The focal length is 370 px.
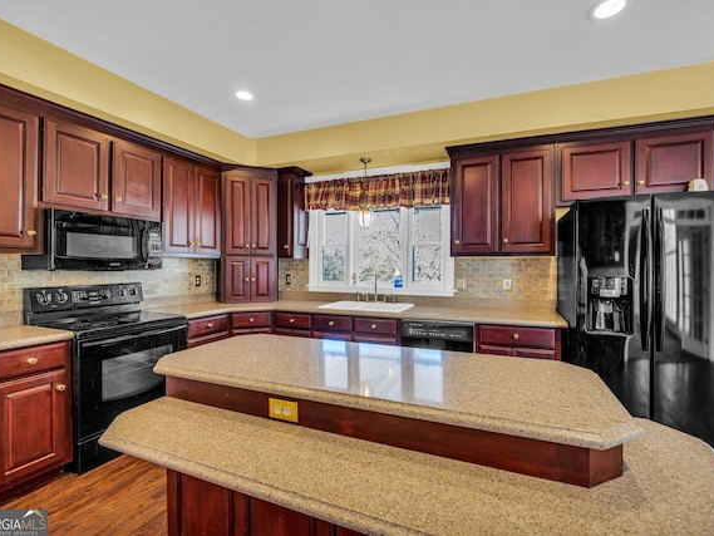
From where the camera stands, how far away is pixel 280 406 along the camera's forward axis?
1.22 metres

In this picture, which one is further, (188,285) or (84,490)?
(188,285)

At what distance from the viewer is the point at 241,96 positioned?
290 centimetres

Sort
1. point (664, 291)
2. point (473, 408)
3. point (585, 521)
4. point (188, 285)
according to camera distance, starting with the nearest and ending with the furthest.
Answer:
point (585, 521) < point (473, 408) < point (664, 291) < point (188, 285)

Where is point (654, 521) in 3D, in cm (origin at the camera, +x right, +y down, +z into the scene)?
(59, 51, 73)

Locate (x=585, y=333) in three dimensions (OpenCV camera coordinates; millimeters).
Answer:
(1452, 415, 2322)

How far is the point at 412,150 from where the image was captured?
3254 millimetres

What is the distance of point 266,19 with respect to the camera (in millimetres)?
2018

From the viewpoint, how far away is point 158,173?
320 centimetres

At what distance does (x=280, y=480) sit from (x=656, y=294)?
2.29 metres

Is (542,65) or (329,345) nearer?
(329,345)

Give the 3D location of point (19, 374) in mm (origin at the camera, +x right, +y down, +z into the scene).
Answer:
(-1818, 576, 2075)

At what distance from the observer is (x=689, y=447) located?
102 centimetres

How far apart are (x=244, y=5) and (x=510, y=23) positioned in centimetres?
140

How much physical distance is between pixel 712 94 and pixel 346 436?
303 cm

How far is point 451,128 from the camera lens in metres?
3.00

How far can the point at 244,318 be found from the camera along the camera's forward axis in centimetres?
354

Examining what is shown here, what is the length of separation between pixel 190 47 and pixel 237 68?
319 mm

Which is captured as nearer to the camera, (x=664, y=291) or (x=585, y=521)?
(x=585, y=521)

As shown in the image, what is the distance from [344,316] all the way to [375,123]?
5.64 ft

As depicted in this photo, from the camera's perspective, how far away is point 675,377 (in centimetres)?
208

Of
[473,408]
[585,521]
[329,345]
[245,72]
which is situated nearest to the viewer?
[585,521]

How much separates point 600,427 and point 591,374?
1.65 ft
